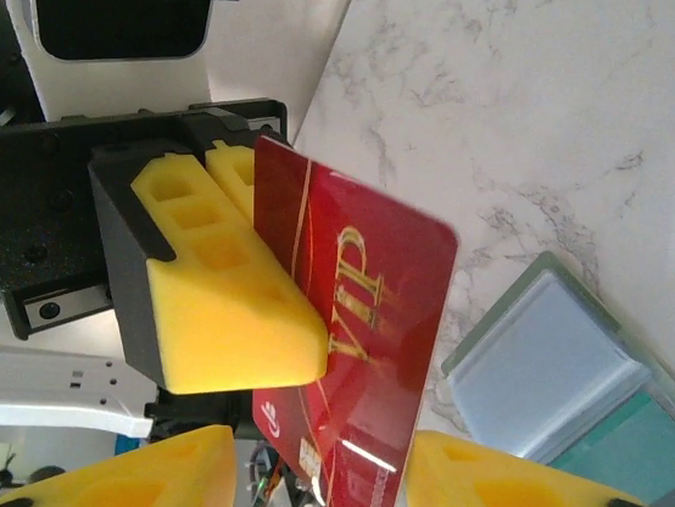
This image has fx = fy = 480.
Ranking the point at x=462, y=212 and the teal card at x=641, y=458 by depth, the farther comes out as the point at x=462, y=212.
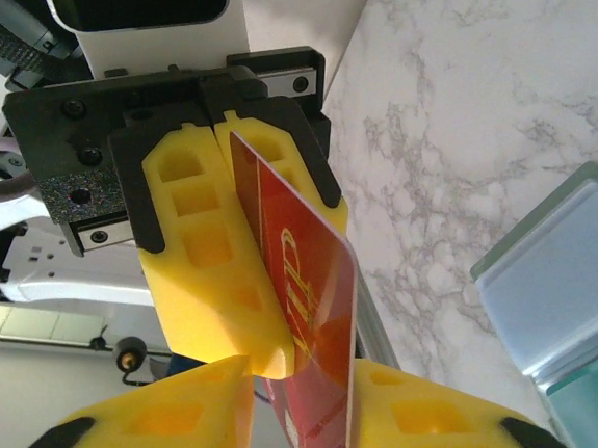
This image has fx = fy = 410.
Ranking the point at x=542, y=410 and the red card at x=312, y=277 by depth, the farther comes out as the point at x=542, y=410.
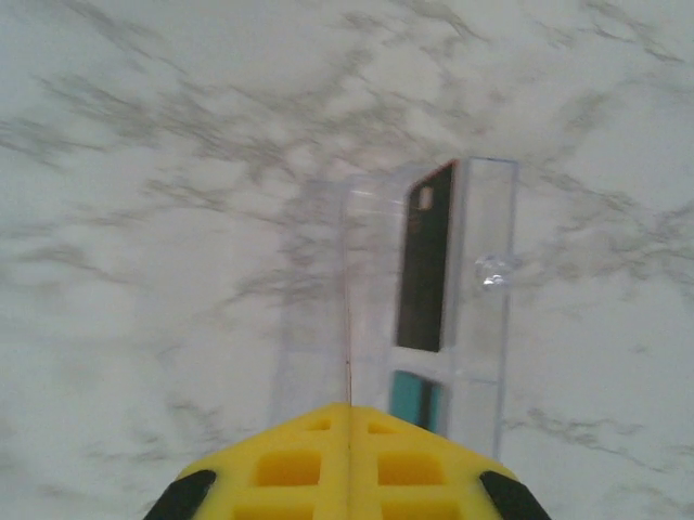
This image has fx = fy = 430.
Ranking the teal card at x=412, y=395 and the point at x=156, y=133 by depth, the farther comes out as the point at x=156, y=133.
